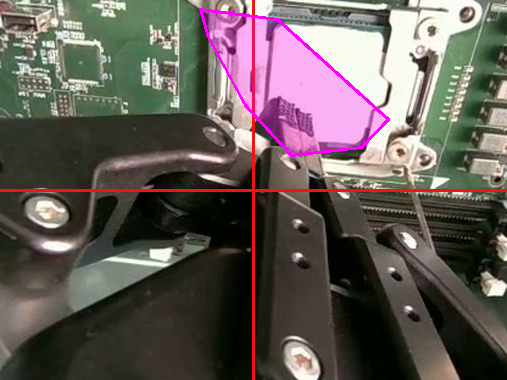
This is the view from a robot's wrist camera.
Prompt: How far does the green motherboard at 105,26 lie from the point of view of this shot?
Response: ~18.5 centimetres

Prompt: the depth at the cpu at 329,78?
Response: ~18.0 centimetres

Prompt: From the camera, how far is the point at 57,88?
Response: ~19.9 centimetres

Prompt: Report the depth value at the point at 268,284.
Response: ~7.7 centimetres

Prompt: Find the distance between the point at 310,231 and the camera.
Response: ~10.0 centimetres

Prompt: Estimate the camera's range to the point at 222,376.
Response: ~6.7 centimetres

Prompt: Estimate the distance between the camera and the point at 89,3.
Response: ~18.1 centimetres

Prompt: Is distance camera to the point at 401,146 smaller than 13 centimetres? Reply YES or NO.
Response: NO

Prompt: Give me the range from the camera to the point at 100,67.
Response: ~19.3 centimetres

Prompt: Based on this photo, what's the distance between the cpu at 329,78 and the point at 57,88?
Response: ~11.0 centimetres

